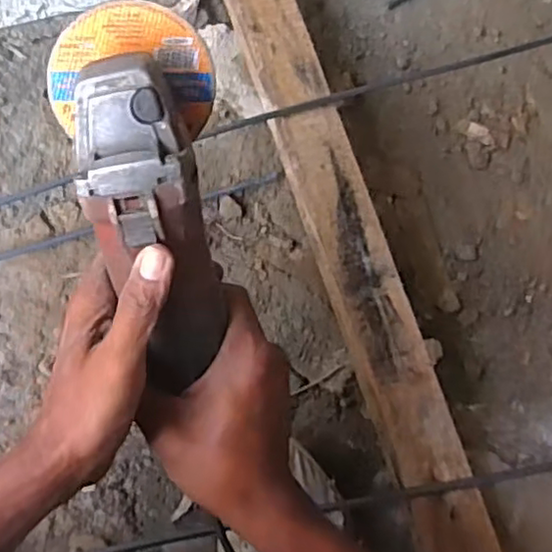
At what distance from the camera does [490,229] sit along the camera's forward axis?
2.314 feet

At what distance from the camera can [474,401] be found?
0.664m

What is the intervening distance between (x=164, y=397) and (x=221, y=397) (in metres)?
0.034

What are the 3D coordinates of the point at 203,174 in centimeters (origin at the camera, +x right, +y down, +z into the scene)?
(-7.5, -10.4, 62.9)

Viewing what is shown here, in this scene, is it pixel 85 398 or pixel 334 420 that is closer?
pixel 85 398

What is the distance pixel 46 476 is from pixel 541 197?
57.7cm

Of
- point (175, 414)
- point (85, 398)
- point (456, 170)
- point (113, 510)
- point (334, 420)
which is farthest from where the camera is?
point (456, 170)

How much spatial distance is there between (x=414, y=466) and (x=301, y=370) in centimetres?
12.9

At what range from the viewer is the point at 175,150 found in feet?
1.091

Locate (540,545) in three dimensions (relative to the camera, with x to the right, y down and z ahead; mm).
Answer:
(207, 215, 609)

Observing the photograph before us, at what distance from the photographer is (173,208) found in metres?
0.333

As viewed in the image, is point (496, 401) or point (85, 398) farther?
point (496, 401)

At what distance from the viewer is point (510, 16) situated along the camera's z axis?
0.726 meters

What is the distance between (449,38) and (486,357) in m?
0.333

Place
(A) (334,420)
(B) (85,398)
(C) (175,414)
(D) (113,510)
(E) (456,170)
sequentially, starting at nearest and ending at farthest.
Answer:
(B) (85,398), (C) (175,414), (D) (113,510), (A) (334,420), (E) (456,170)

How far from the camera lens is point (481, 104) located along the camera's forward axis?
2.319ft

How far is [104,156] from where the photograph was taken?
326 mm

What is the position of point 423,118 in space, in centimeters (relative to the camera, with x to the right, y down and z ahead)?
(14.7, -16.9, 69.5)

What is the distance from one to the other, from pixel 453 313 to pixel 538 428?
0.399ft

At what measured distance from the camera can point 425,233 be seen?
682 mm

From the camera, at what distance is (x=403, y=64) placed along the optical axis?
0.689m

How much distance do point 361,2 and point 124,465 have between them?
20.71 inches
